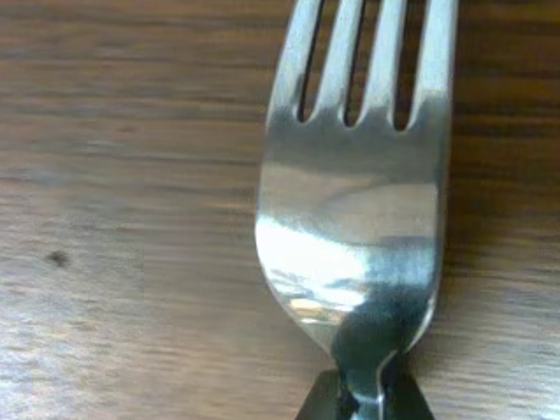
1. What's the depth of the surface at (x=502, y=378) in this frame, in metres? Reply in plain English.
In this image, the depth of the surface at (x=502, y=378) is roughly 0.092 metres.
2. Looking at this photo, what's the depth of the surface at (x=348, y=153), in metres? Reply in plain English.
The surface at (x=348, y=153) has a depth from the camera of 0.082 metres.
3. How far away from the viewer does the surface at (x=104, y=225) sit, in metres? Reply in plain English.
The camera is separated from the surface at (x=104, y=225) by 0.109 metres.
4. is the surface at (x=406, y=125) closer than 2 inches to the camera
No.
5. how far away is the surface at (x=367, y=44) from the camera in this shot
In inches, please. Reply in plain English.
The distance between the lens and the surface at (x=367, y=44) is 3.3 inches.
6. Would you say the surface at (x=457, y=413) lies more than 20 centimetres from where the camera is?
No.
